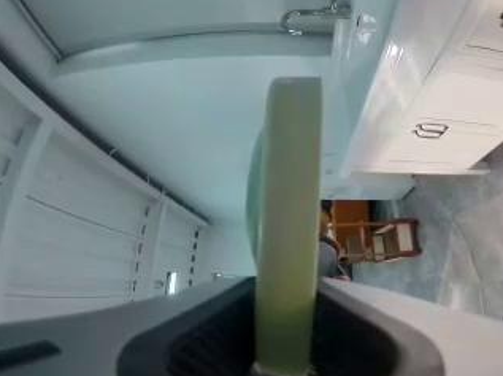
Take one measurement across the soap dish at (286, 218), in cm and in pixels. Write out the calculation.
Real size: about 2.6 cm
Edge pixels: (255, 227), (318, 228)
Apparent size = sqrt((318 - 255)^2 + (228 - 227)^2) = 63 px
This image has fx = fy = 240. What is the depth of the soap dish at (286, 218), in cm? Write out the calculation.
Distance = focal length * real size / apparent size = 240 * 2.6 / 63 = 9.9 cm
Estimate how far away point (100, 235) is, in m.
2.03
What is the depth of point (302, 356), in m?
0.08
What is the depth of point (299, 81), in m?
0.10
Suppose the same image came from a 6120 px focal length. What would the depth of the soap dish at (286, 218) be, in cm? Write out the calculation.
Distance = focal length * real size / apparent size = 6120 * 2.6 / 63 = 252.6 cm
